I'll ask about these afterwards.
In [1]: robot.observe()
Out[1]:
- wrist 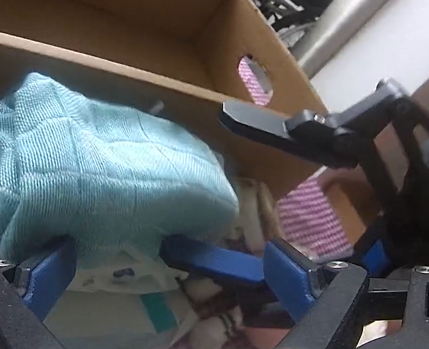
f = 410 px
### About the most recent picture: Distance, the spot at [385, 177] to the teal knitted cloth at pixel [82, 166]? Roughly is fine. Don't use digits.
Five inches.

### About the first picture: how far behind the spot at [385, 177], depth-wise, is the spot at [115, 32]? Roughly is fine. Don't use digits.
Eleven inches.

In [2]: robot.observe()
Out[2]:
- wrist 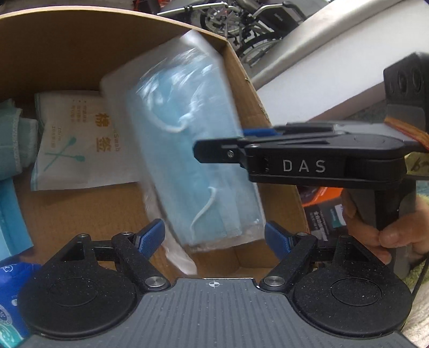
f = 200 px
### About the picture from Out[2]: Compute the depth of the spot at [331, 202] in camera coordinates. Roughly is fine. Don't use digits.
Twenty-seven inches.

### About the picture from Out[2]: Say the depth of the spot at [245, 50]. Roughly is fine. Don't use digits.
Thirty-seven inches.

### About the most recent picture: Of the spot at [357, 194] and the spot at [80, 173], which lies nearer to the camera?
The spot at [357, 194].

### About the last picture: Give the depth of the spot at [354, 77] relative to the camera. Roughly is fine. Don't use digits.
Twenty-three inches.

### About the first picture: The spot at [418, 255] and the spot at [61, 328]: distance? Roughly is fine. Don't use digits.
Seven inches.

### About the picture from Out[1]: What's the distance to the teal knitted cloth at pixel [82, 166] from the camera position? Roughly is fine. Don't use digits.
Six inches.

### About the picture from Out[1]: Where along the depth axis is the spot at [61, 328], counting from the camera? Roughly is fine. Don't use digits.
Eight inches.

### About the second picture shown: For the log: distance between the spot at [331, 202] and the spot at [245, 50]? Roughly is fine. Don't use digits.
Thirty-five inches.

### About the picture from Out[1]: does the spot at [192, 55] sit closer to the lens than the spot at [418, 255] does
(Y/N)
N.

